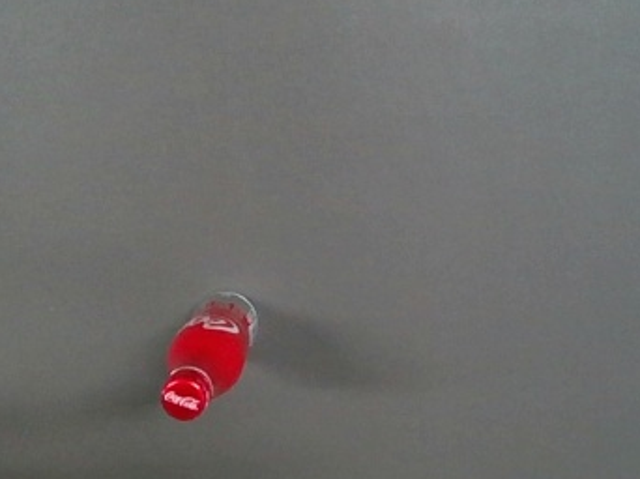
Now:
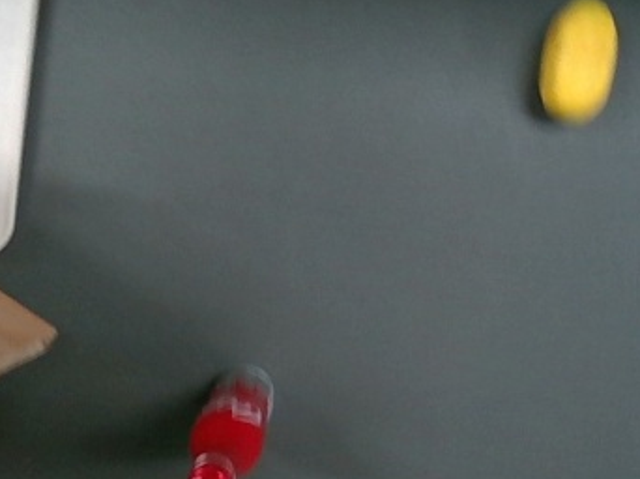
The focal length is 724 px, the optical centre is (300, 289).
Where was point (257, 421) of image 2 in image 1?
[234, 331]
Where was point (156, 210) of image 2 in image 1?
[95, 148]
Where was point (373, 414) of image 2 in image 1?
[361, 313]
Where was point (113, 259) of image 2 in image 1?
[63, 207]
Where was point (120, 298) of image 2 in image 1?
[80, 246]
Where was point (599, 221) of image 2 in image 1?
[553, 62]
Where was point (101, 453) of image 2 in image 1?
[96, 409]
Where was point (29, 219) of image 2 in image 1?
out of view
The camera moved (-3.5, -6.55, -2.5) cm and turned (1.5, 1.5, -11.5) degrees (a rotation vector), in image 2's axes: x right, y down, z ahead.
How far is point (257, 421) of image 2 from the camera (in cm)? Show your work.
Same point in image 1: (234, 331)
Lens distortion: small
Without the rotation = (234, 331) rotated by (-1.5, -1.5, 11.5) degrees = (206, 334)
Disparity in y = 334 − 421 = -87 px
Pixels from centre = 334 − 289 = 45 px
Depth = (focal length × move down − pixels from centre × move ahead) ÷ disparity = (724 × (-6.55) − 45 × (-2.5)) ÷ (-87) = (-4742.2 − (-112.5)) ÷ (-87) = -4629.7 ÷ (-87) = 53.2 cm
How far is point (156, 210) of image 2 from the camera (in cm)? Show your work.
Same point in image 1: (95, 148)
Lens distortion: small
Without the rotation = (95, 148) rotated by (-1.5, -1.5, 11.5) degrees = (106, 127)
Disparity in y = 127 − 210 = -83 px
Pixels from centre = 127 − 289 = -162 px
Depth = (focal length × move down − pixels from centre × move ahead) ÷ disparity = (724 × (-6.55) − (-162) × (-2.5)) ÷ (-83) = (-4742.2 − 405) ÷ (-83) = -5147.2 ÷ (-83) = 62.0 cm
